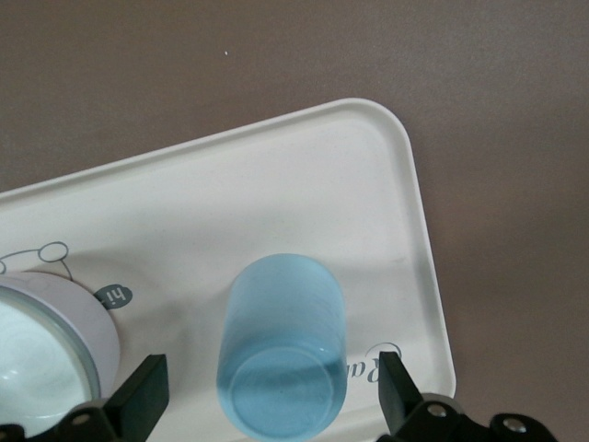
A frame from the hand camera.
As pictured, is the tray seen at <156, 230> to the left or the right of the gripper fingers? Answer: left
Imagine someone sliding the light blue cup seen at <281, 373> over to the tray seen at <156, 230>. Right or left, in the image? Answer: left
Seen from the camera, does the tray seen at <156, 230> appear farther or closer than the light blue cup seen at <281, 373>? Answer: farther
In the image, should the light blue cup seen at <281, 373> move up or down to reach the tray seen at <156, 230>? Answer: up
